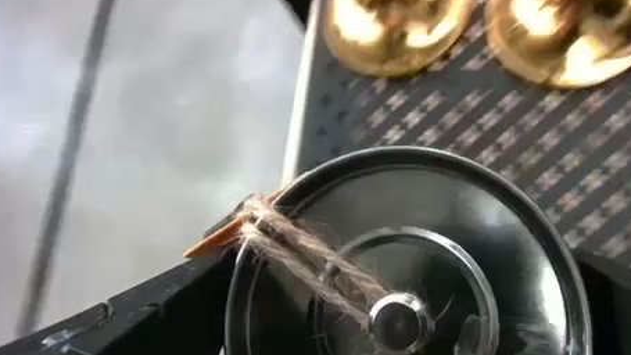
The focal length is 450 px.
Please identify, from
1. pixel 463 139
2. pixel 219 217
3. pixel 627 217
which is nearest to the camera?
pixel 627 217

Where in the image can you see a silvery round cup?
[401,300]

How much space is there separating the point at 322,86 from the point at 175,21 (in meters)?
1.544

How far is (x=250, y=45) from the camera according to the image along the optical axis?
1.458m

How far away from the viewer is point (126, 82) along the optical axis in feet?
5.301

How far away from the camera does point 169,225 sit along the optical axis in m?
1.414

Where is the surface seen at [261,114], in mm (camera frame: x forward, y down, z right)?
(1382, -187, -158)

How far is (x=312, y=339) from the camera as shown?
9.3 centimetres

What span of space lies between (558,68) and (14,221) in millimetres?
1882

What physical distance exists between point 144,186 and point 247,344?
4.871ft

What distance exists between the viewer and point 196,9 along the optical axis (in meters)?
1.578

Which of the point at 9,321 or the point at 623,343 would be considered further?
the point at 9,321

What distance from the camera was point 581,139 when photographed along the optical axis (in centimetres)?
16.3

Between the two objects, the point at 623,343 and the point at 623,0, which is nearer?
the point at 623,343

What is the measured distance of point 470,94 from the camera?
0.601 ft

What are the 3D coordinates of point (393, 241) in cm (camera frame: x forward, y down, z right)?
(9.4, 1.4, 1.7)

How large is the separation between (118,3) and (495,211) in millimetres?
1901

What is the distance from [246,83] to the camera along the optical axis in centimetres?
142.8
